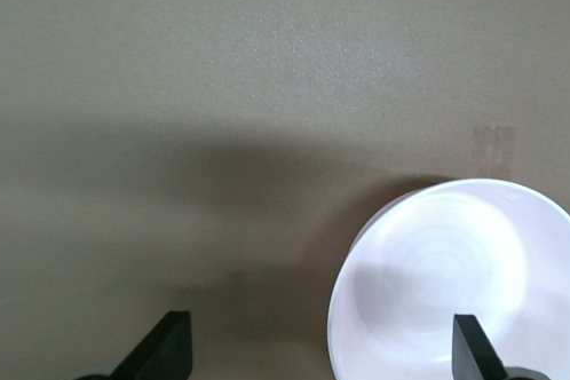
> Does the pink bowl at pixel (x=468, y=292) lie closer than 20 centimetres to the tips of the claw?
yes
